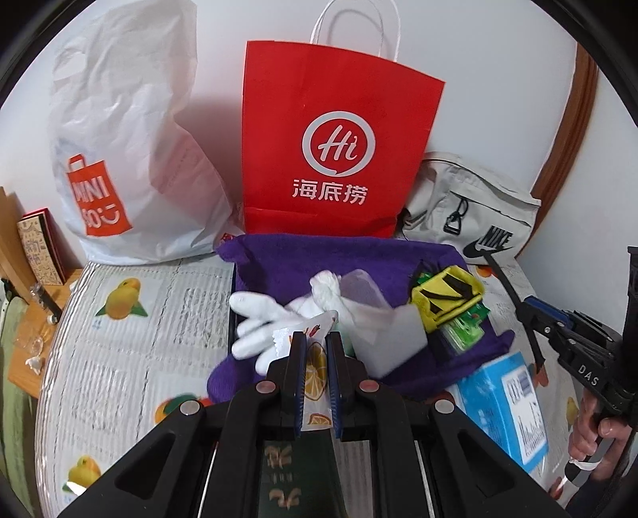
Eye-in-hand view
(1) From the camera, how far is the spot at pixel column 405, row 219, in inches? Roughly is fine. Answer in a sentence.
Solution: I'd say 16 inches.
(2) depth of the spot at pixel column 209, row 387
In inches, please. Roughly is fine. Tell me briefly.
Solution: Looks like 7 inches.
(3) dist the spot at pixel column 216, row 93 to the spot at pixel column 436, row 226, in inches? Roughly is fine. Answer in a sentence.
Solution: The distance is about 16 inches.
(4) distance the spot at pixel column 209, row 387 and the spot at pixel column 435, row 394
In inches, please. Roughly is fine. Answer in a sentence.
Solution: The distance is about 9 inches.
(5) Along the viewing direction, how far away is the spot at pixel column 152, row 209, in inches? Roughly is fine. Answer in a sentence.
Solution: I'd say 8 inches.
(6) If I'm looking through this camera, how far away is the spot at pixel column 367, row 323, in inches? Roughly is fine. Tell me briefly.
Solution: Looks like 8 inches.
